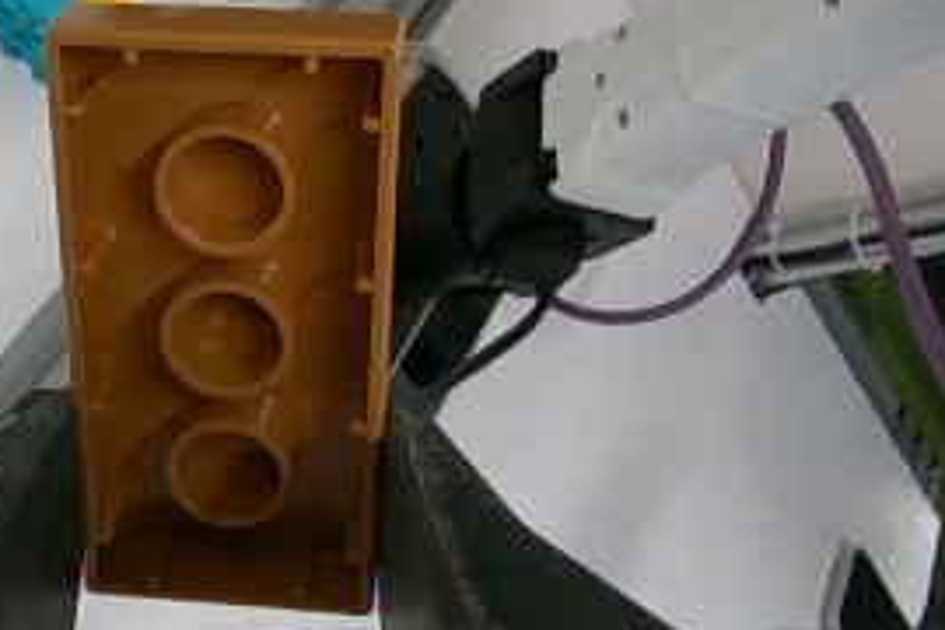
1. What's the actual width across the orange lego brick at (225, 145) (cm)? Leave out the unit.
3.2
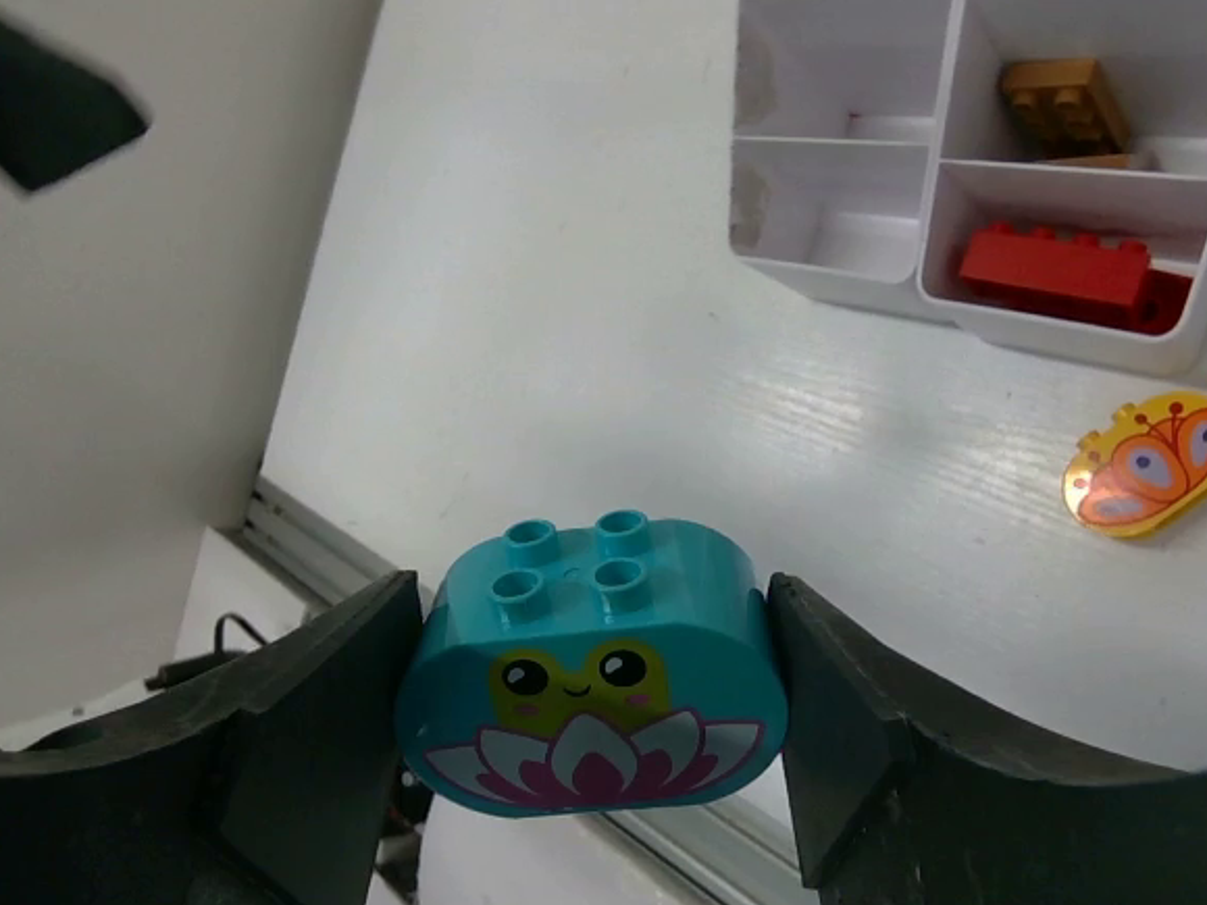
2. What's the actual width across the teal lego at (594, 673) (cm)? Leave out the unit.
5.4
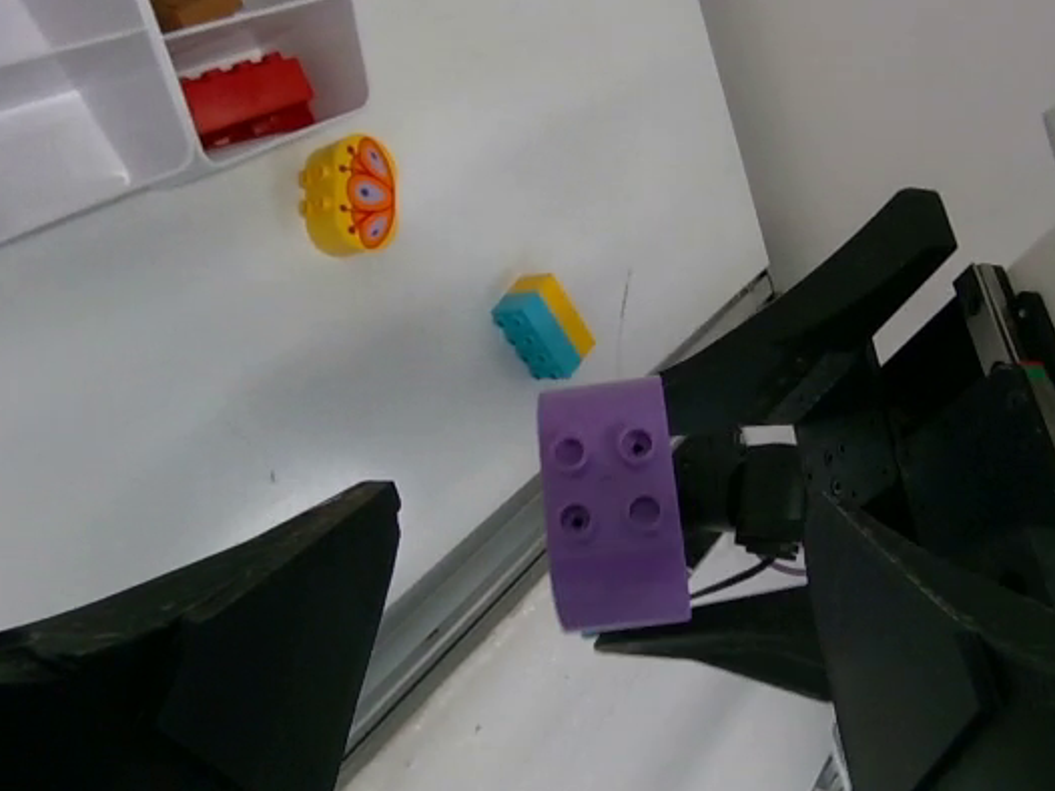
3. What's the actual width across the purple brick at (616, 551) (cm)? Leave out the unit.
3.1
